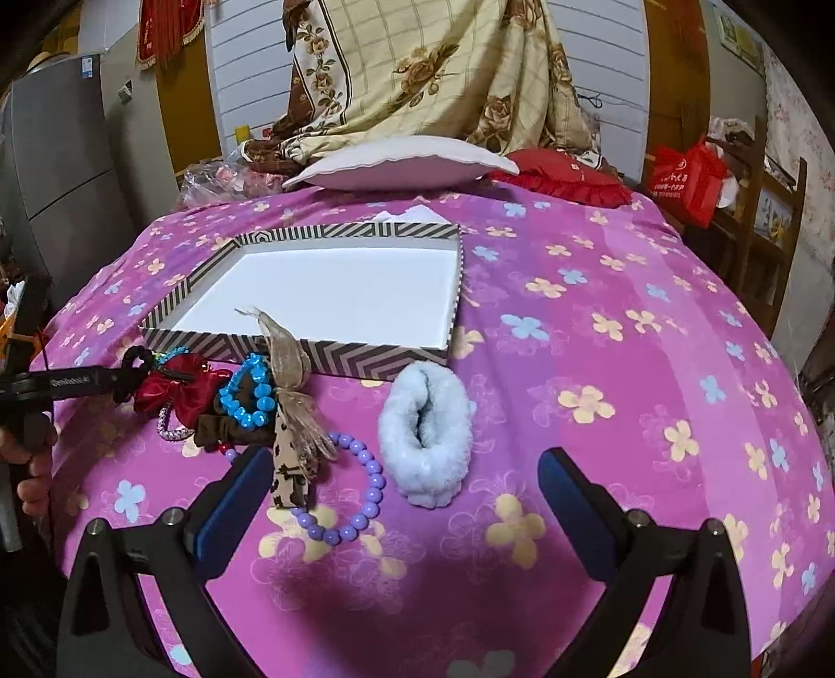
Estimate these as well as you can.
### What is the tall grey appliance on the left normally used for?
Keeping food cold

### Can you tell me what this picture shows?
A gripper's jaws reach over a flowery purple bedspread with an open shallow box, hair accessories and bracelets on it, and pillows behind.

### Can you tell whether the pale fluffy scrunchie at (427, 432) is broader than 36 millimetres? Return JSON.
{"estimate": true}

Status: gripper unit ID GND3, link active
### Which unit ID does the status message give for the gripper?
The gripper's unit ID is GND3.

### how far away is the white pillow at (402, 164) from the camera in this shot
Measure in mm. Return JSON.
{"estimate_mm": 494}

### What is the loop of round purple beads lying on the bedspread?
A beaded bracelet

